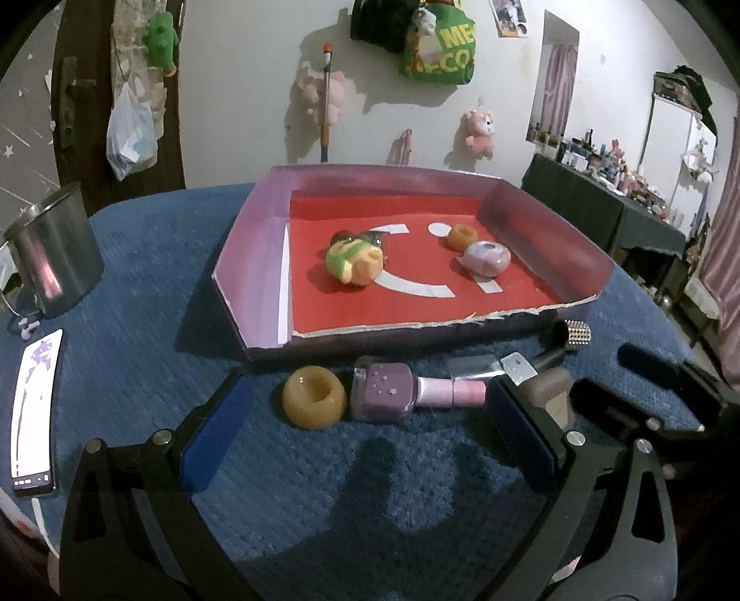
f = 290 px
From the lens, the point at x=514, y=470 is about 0.124 meters away.
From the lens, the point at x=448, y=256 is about 0.296 meters away.
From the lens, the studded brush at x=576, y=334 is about 0.185 meters away.
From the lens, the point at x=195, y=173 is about 1.111 meters away.
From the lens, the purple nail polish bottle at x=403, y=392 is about 0.146 meters away.
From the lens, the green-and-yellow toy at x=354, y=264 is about 0.221 meters away.
